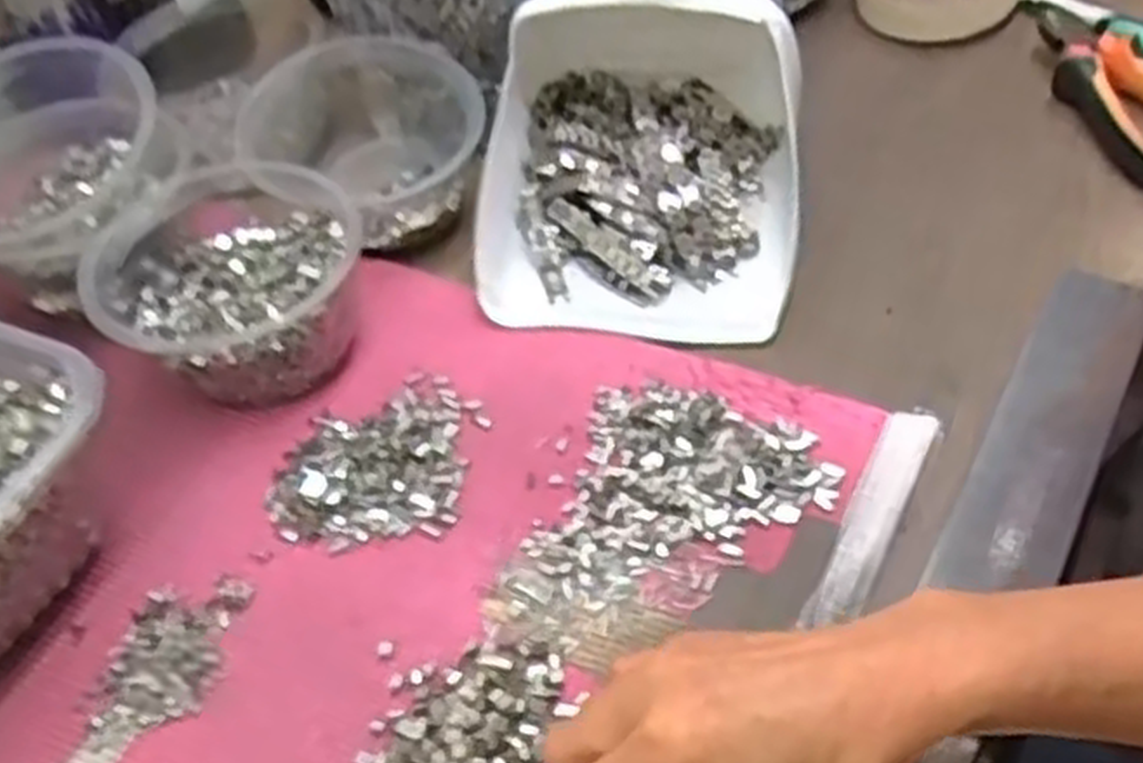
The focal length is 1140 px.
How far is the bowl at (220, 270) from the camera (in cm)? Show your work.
Endpoints: (77, 284), (355, 284)
Physical size ≈ 12.7 cm
Size in pixels = 355 − 77 = 278 px
Depth = focal length × physical size / size in pixels = 1140 × 12.7 / 278 = 52.1 cm
